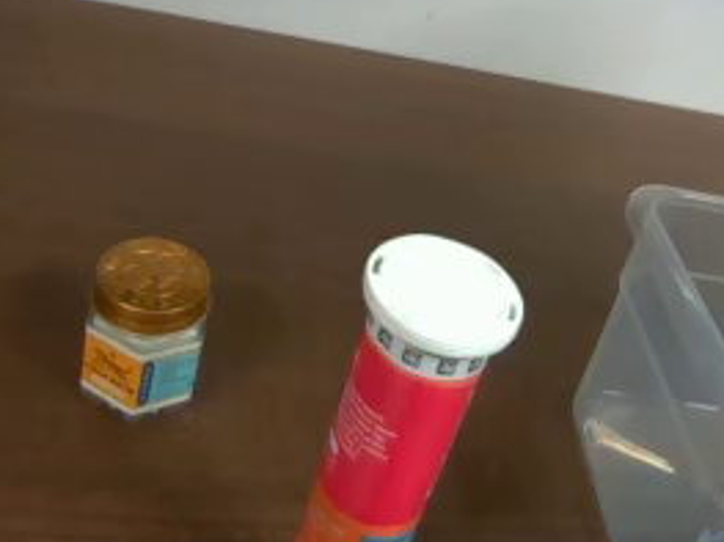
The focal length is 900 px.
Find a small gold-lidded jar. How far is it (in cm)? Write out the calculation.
Location: (152, 273)
Endpoints: (128, 413), (161, 240)
Apparent span = sqrt((161 - 128)**2 + (413 - 240)**2) = 176 px
Actual span ~ 6.1 cm
Distance = focal length * actual span / apparent span = 900 * 6.1 / 176 = 31.2 cm
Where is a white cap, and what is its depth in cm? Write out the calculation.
Location: (439, 293)
Endpoints: (368, 259), (514, 332)
Apparent span = sqrt((514 - 368)**2 + (332 - 259)**2) = 163 px
Actual span ~ 3.3 cm
Distance = focal length * actual span / apparent span = 900 * 3.3 / 163 = 18.2 cm
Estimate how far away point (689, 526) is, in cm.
26.6
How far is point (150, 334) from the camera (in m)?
0.294
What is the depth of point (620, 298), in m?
0.331
